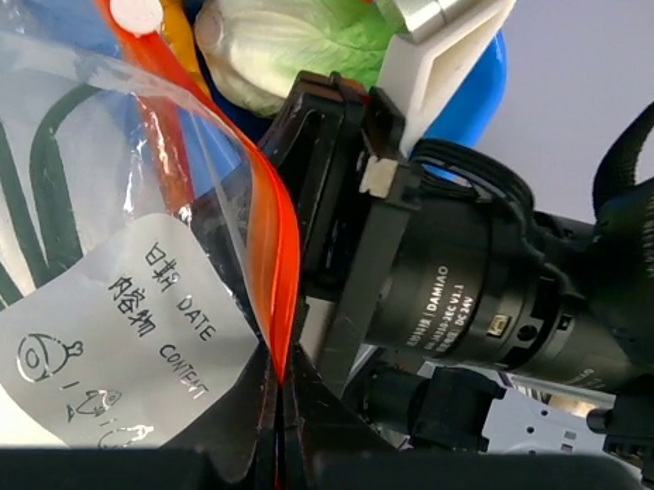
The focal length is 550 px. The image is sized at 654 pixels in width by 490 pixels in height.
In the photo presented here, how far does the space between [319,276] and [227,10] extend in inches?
9.36

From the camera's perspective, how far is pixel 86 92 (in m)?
0.17

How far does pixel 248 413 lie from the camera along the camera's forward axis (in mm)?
90

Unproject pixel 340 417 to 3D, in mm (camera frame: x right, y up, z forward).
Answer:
(2, -28, 89)

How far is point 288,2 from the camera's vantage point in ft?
1.16

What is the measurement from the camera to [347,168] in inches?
5.84

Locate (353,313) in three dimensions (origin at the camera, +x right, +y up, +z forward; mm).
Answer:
(7, -19, 150)

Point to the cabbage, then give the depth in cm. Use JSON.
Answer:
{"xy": [289, 28], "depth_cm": 34.9}

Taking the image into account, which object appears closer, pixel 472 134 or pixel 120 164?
pixel 120 164

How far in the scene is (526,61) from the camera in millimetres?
615

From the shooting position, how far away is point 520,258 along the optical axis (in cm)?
16.6

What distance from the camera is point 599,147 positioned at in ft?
2.05

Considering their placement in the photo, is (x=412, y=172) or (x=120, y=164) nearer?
(x=412, y=172)

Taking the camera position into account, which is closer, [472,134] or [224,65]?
[224,65]

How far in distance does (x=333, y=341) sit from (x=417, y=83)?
0.07 meters

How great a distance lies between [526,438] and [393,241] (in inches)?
14.75

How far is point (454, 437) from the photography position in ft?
1.55

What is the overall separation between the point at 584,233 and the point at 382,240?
0.08 m
